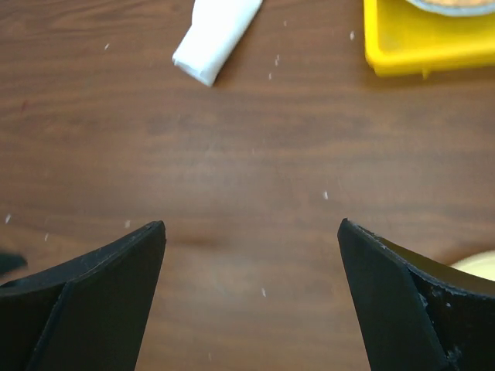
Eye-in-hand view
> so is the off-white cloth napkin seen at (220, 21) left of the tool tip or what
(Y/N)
Y
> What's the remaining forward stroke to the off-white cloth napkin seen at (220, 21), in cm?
32
